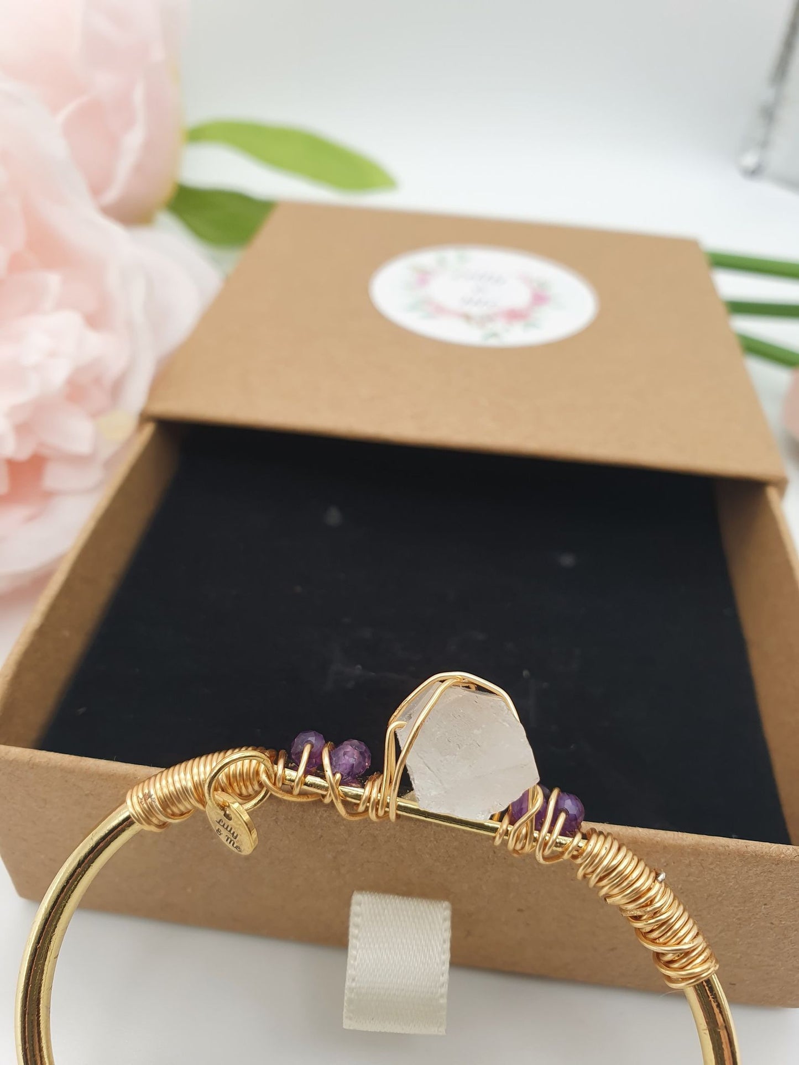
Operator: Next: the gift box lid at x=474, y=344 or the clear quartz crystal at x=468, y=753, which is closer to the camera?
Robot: That's the clear quartz crystal.
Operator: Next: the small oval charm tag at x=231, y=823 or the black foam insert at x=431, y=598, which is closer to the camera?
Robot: That's the small oval charm tag.
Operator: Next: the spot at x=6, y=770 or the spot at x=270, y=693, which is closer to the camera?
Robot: That's the spot at x=6, y=770.
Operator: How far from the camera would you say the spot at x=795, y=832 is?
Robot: 0.151 metres or so.
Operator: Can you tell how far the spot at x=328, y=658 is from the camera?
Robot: I'd estimate 0.166 metres.
